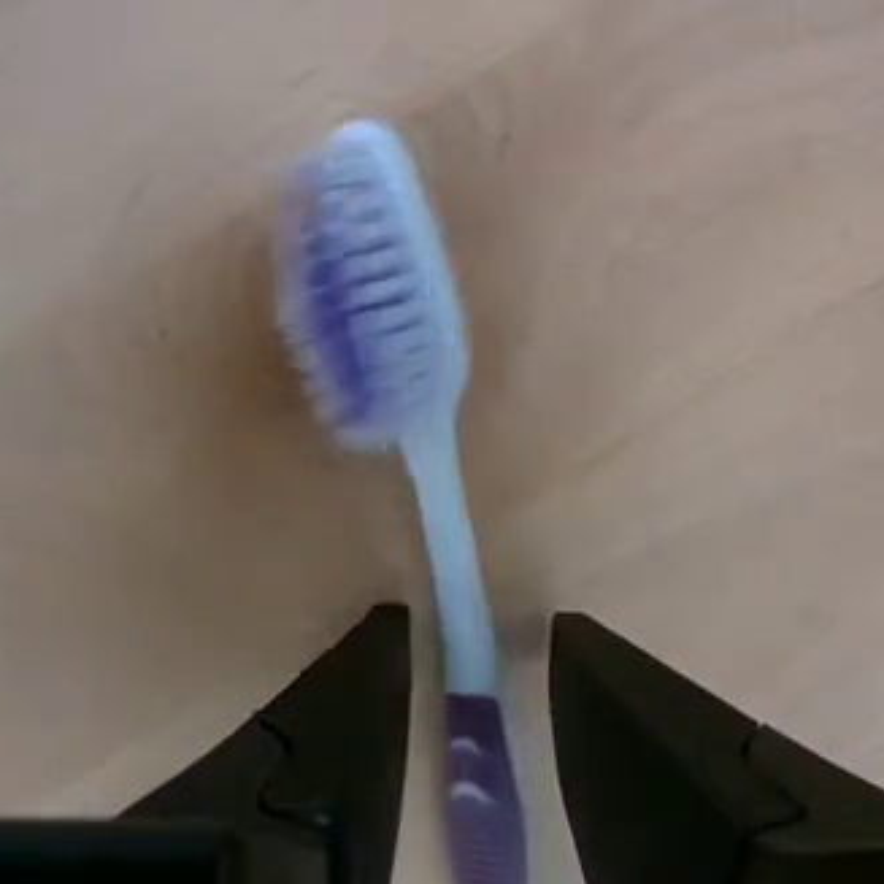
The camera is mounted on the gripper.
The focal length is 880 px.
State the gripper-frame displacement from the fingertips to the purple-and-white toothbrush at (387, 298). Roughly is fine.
1cm left / 4cm up / 1cm back

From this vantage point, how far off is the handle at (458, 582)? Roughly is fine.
10cm

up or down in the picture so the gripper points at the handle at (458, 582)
Up

